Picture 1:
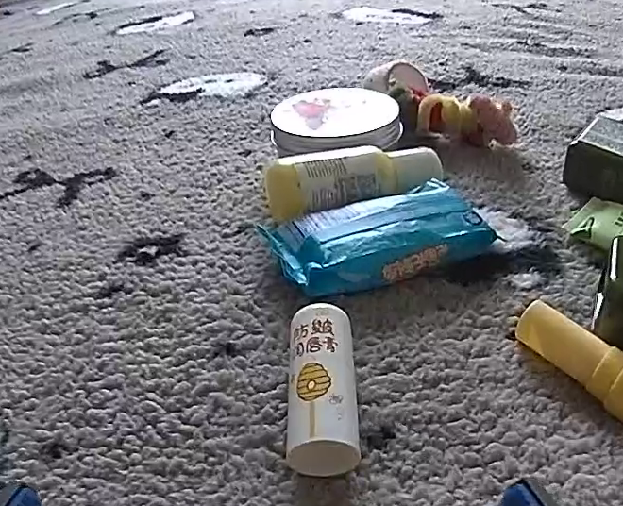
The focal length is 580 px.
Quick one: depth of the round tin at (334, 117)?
29.5 cm

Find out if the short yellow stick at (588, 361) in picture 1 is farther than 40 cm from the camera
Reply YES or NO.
NO

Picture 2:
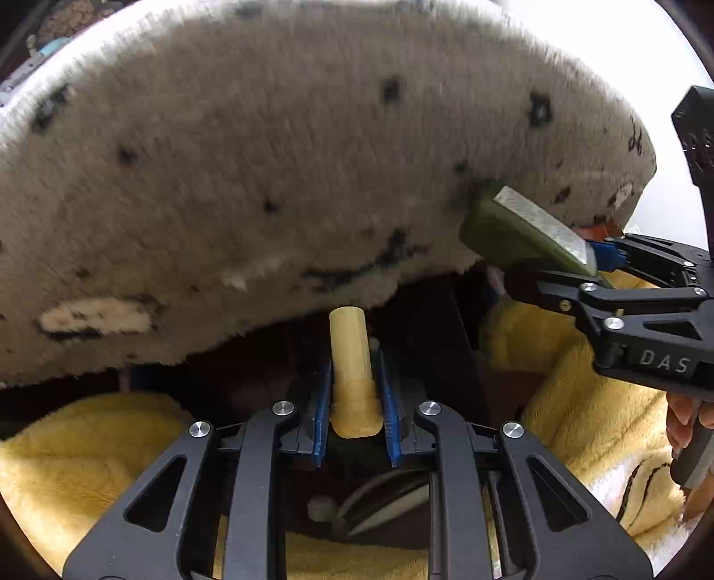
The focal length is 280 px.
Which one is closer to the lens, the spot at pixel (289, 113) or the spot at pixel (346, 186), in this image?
the spot at pixel (289, 113)

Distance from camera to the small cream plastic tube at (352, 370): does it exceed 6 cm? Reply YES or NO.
YES

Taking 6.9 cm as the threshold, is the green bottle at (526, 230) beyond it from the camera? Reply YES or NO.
YES

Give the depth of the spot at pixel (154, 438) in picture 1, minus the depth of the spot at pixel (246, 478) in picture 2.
12.0 cm

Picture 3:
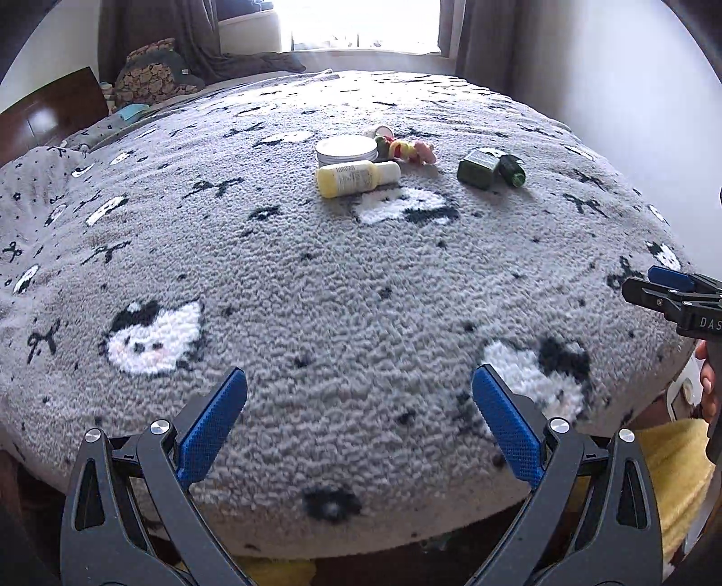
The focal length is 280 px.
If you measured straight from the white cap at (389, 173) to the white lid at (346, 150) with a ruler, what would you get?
5.5 cm

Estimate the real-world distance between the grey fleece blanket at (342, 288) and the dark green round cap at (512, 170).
25.7 cm

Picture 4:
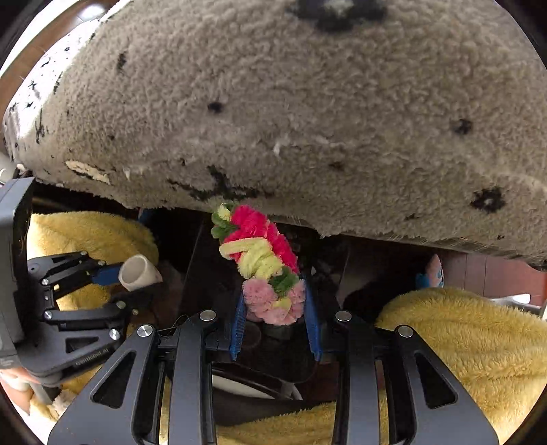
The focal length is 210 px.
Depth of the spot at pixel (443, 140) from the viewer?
5.8 cm

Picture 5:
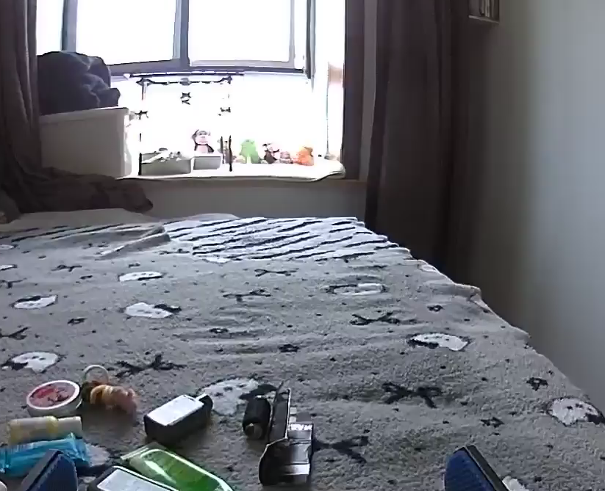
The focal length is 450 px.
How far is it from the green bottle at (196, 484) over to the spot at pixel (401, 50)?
182.6 cm

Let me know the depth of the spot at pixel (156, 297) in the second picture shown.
12.0 cm

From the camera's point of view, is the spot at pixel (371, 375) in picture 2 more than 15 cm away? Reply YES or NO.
NO

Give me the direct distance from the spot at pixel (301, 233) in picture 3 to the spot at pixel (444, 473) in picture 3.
19.2 cm

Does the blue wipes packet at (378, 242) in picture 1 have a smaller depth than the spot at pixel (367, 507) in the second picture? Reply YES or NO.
YES

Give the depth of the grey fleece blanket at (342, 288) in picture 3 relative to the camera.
17.8 cm

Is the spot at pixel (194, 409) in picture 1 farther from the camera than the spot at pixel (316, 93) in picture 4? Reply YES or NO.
YES

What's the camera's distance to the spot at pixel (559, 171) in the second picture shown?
15.7 cm

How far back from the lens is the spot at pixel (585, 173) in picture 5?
130.7 cm

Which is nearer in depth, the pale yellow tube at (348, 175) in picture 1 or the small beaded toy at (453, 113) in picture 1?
the pale yellow tube

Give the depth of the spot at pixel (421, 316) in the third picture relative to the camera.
16.5 cm

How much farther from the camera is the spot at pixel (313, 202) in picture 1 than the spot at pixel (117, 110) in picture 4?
16.0 cm

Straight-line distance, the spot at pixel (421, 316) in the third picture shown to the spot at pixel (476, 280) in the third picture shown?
5.4 cm

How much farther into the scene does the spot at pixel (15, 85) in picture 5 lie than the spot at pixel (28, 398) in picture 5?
103.9 cm

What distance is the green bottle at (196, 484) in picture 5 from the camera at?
34.6 cm

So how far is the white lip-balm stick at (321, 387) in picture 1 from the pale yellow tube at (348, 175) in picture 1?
11.7 cm

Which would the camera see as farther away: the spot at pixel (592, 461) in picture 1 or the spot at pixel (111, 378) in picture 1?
the spot at pixel (111, 378) in picture 1

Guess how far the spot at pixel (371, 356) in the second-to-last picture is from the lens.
5.2 cm

